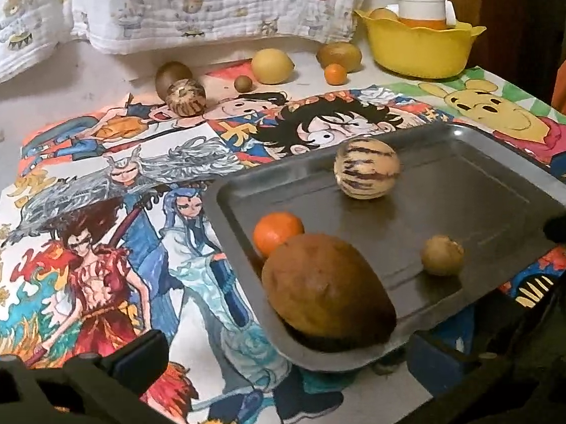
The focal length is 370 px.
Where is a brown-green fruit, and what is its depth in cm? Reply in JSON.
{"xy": [319, 283], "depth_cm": 17.4}
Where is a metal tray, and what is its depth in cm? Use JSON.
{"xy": [464, 185], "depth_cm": 31.3}
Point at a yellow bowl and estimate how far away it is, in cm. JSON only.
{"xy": [425, 53], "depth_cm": 49.5}
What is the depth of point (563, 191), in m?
0.278
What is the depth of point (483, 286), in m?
0.202
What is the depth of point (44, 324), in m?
0.212
